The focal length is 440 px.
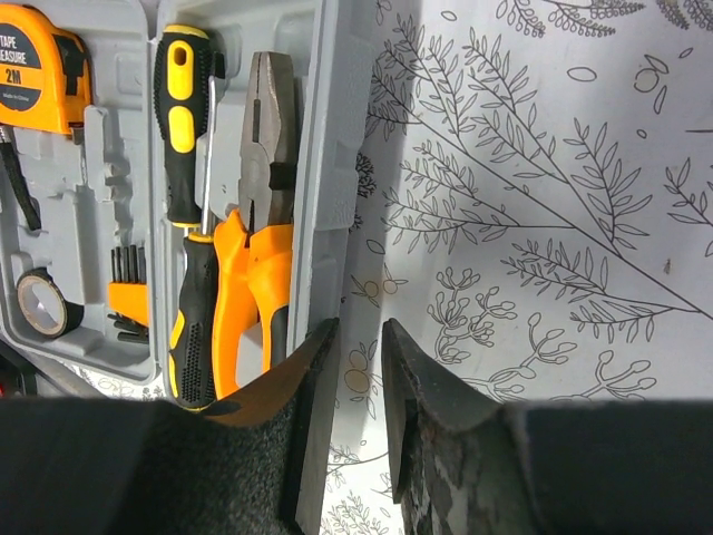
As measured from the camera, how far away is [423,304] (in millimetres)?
167

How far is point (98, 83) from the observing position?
22.7cm

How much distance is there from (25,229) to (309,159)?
24.0cm

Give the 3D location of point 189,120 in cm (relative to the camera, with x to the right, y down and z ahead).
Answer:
(-7.1, -6.4, 18.2)

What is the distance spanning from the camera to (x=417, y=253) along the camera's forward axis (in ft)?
0.539

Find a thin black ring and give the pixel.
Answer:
(46, 302)

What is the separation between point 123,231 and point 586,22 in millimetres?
236

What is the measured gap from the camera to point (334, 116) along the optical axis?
135mm

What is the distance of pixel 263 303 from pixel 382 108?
8.4 centimetres

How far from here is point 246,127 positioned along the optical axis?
162mm

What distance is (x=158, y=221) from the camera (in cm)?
21.0

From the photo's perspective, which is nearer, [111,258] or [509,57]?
[509,57]

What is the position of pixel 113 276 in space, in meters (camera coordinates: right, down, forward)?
(-0.145, 0.003, 0.254)

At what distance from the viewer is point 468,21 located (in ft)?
0.456

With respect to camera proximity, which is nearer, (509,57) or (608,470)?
(608,470)

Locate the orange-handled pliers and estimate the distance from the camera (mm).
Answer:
(262,223), 160 mm

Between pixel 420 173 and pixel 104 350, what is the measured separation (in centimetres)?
23.7

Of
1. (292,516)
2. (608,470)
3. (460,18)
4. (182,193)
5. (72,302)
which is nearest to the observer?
(608,470)

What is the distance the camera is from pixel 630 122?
0.396 feet
